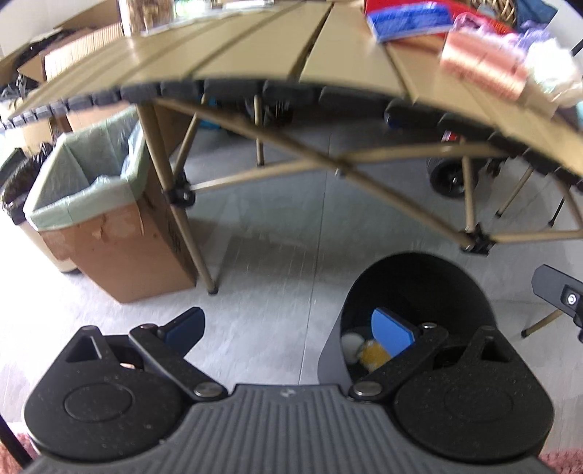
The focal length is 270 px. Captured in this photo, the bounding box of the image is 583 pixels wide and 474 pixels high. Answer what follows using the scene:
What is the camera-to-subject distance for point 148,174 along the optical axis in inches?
14.09

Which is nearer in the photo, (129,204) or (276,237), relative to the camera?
(129,204)

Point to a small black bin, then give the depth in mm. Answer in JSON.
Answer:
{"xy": [419, 292], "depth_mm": 373}

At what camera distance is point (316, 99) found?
0.118 m

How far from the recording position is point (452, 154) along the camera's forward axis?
20.8 centimetres

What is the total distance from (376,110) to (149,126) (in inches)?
9.11

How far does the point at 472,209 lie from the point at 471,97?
22.2 centimetres

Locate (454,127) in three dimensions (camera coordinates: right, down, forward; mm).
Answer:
(84, -58, 111)

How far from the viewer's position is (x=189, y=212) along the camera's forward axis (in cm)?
71.2

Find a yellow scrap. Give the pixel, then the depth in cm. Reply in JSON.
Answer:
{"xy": [374, 356], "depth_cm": 43.6}

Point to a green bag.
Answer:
[91, 182]

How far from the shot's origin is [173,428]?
43 mm

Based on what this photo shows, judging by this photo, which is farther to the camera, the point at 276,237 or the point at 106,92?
the point at 276,237

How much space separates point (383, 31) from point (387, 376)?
0.247 m

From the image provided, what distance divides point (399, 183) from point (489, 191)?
15.55 inches

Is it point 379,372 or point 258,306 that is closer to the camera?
point 379,372

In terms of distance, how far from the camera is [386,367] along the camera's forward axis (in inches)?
2.66

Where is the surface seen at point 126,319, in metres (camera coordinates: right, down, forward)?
(-0.378, 0.178, 0.532)

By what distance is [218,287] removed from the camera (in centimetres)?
58.9

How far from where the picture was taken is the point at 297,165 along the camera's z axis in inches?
10.51
